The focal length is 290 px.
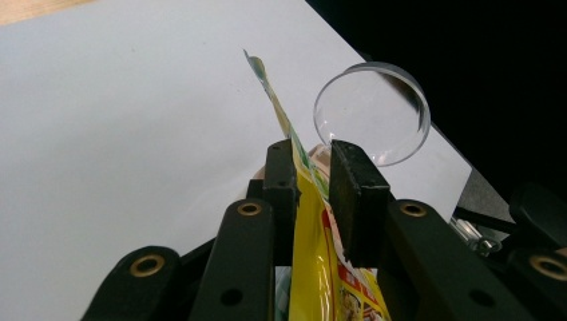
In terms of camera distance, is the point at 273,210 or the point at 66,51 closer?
the point at 273,210

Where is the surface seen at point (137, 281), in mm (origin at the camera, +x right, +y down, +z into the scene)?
(-28, 23, 55)

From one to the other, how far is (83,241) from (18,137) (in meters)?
0.11

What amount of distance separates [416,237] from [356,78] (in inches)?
5.77

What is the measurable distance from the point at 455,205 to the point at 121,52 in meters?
0.48

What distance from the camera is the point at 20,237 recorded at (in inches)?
8.71

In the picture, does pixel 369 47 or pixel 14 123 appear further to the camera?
pixel 369 47

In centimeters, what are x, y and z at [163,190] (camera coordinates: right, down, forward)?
(-11.4, 2.8, 27.6)

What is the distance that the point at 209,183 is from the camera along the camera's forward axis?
296mm

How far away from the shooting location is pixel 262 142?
34.1 centimetres

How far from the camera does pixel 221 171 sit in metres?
0.31

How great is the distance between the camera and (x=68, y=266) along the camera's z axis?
0.23m

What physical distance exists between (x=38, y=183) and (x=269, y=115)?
0.23m

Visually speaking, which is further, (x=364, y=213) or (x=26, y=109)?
(x=26, y=109)

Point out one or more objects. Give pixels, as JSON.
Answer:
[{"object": "thin bag", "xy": [308, 266]}]

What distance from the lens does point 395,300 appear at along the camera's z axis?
0.07 metres

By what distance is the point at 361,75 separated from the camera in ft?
0.62

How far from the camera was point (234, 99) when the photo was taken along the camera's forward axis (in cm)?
35.0
